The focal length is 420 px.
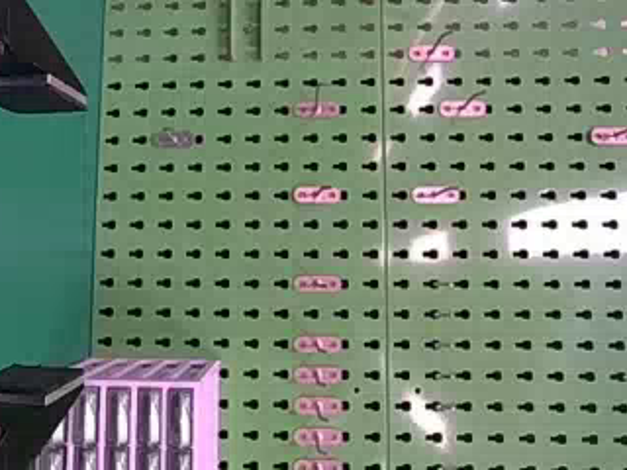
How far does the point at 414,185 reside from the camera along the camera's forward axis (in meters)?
0.733

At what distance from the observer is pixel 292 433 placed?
636 mm

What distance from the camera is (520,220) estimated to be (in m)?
0.741

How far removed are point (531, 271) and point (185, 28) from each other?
712mm

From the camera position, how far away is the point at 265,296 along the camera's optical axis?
70.2 centimetres

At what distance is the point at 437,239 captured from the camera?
71.3 cm

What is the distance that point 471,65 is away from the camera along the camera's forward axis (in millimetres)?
757

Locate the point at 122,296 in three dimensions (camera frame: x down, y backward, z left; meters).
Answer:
(0.105, -0.687, 0.323)

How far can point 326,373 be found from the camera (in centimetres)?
64.9

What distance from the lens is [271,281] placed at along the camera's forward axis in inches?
27.75

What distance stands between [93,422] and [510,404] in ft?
1.956

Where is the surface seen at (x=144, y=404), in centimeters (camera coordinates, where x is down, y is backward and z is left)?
(22.3, -53.4, 22.2)

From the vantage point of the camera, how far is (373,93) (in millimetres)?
743

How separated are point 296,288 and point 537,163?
0.458m

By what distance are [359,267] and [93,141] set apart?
0.499 m

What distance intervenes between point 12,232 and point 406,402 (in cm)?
61.4

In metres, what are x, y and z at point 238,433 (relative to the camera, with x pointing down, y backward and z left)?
(0.304, -0.633, 0.115)

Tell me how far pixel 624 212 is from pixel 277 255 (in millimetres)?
565
